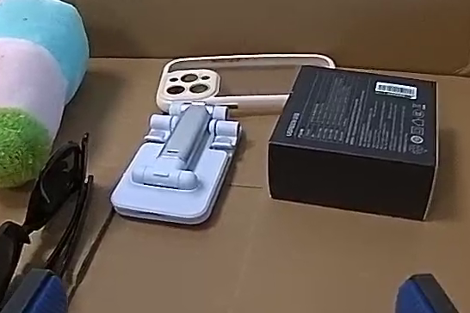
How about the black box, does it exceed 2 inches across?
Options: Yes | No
Yes

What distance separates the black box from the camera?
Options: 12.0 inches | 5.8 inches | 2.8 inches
12.0 inches

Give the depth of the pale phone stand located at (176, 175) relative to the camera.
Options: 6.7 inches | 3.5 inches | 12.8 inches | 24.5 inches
12.8 inches

